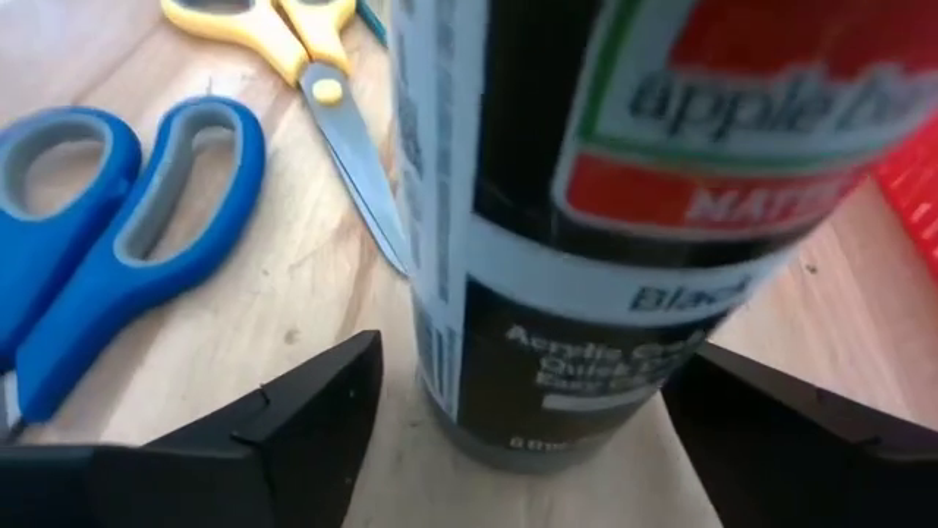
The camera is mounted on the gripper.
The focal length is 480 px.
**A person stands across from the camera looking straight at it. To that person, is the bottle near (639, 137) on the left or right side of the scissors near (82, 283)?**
Left.

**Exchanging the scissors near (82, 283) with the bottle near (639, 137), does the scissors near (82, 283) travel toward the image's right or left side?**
Right.

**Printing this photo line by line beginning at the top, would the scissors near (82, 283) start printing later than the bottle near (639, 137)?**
Yes.

